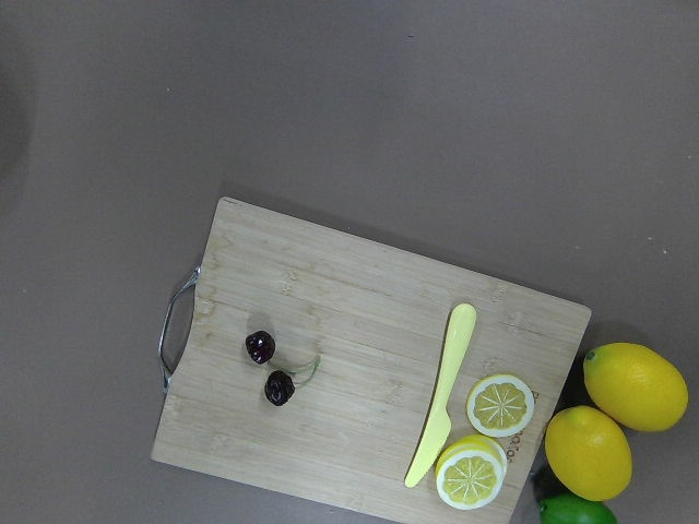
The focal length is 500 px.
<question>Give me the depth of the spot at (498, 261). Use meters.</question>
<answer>It's about 0.438 m away.</answer>
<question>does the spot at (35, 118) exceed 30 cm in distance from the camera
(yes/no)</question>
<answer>yes</answer>
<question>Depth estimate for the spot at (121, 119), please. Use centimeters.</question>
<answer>Looks like 41.0 cm.</answer>
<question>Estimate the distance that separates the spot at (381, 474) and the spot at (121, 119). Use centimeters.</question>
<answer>~37.4 cm</answer>
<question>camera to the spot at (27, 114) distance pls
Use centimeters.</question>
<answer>It's about 40.7 cm away.</answer>
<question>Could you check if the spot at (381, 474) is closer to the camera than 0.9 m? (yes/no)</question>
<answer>yes</answer>
